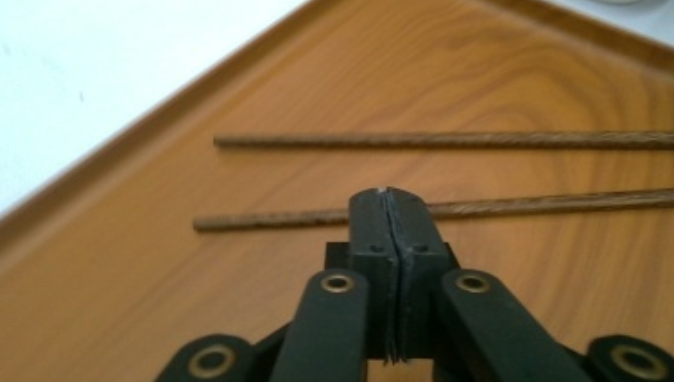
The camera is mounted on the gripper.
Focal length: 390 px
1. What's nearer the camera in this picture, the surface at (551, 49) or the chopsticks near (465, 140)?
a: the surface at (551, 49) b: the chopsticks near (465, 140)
b
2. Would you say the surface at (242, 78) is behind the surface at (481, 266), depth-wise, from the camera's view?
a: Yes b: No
a
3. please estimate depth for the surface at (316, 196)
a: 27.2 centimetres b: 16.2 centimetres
b
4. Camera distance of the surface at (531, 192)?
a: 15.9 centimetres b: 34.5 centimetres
a
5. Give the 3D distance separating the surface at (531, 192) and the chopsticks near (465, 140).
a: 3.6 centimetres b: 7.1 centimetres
a
